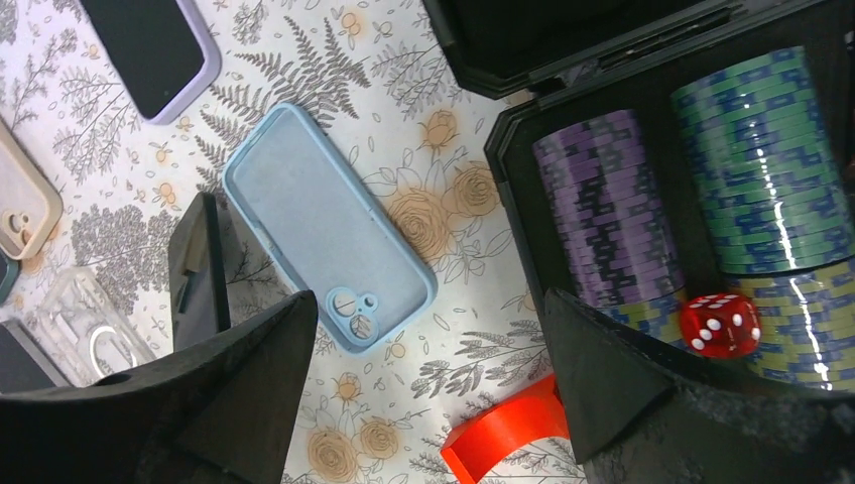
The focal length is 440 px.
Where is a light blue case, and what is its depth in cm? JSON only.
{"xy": [314, 218], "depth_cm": 27.3}
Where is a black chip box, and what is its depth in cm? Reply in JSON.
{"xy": [515, 202], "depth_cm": 18.1}
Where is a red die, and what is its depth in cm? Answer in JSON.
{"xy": [718, 323], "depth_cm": 14.5}
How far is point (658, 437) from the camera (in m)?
0.07
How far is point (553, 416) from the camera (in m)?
0.23
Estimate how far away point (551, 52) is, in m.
0.16
